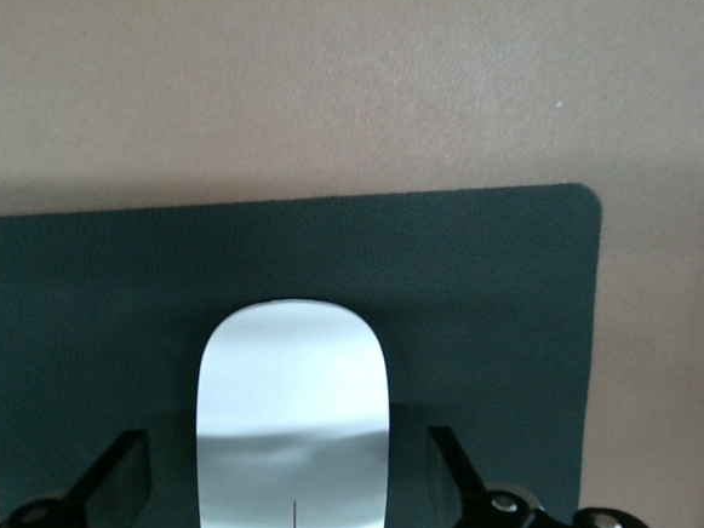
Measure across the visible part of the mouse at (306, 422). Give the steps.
Physical size ~ 6.0 cm
Edges: (196, 422), (389, 422)
Size in pixels = 389 - 196 = 193 px
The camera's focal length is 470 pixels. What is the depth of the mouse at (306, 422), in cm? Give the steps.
Distance = focal length * physical size / size in pixels = 470 * 6.0 / 193 = 14.6 cm
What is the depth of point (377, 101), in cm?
13.7
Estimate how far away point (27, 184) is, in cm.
13.4
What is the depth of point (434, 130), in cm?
14.0
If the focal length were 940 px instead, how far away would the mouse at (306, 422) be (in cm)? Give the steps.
Distance = focal length * physical size / size in pixels = 940 * 6.0 / 193 = 29.2 cm
